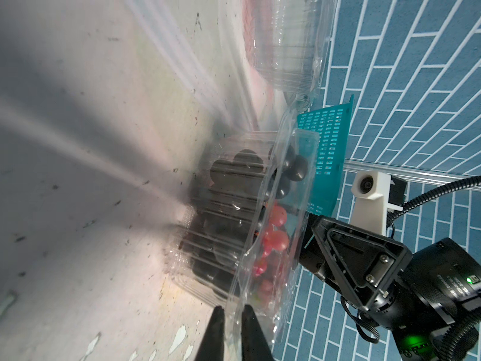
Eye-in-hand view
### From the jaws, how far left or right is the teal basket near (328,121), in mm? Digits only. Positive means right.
181

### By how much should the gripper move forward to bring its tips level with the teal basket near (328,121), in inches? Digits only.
13.2

